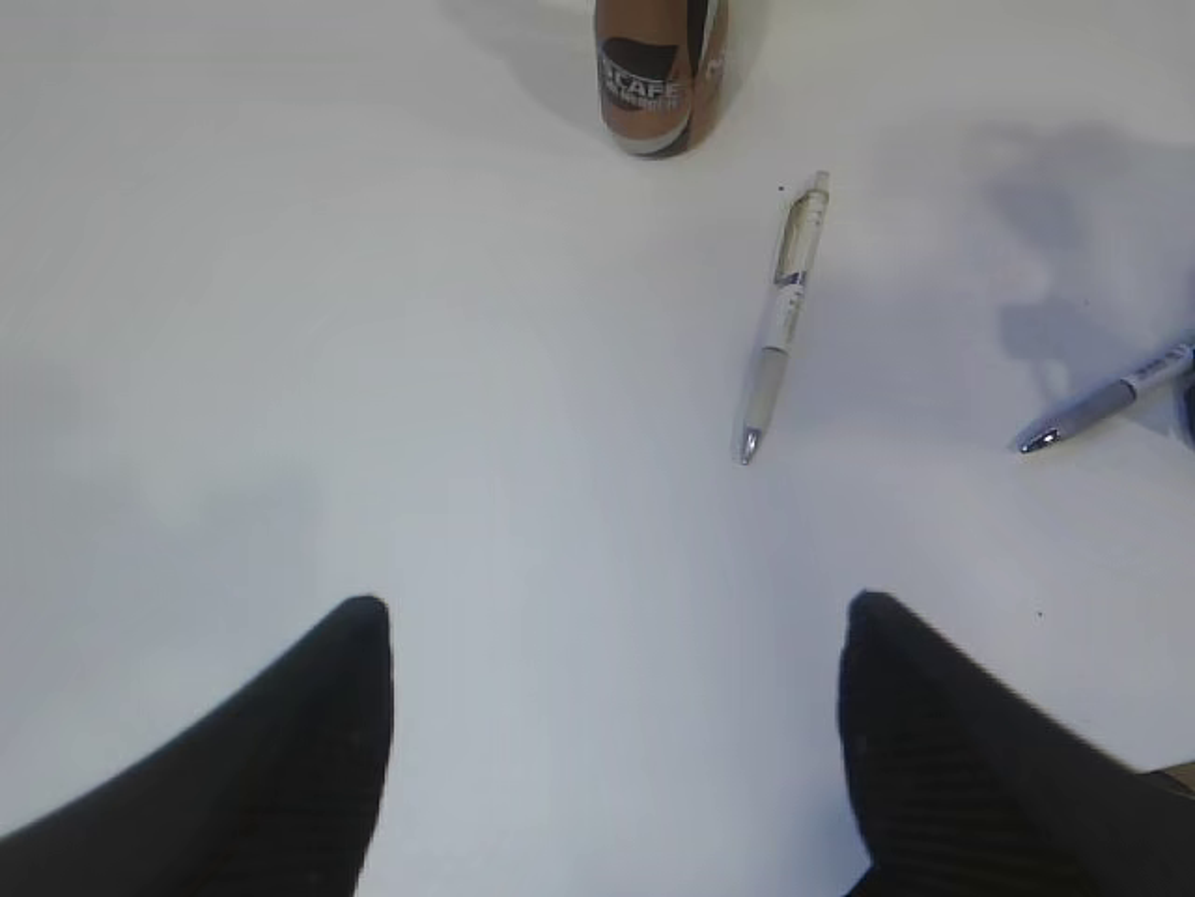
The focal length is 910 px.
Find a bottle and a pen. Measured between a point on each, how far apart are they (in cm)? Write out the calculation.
Bottle: at (661, 47), depth ≈ 37.0 cm
Pen: at (807, 213), depth ≈ 43.1 cm
Difference in the image plane ≈ 9.0 cm
Depth difference = 43.1 − 37.0 = 6.1 cm
Straight-line distance = √(difference in the image plane² + depth difference²) = √(9.0² + 6.1²) = 10.9 cm
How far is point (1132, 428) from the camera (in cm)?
40.7
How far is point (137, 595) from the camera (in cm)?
40.9
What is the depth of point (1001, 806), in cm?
7.5
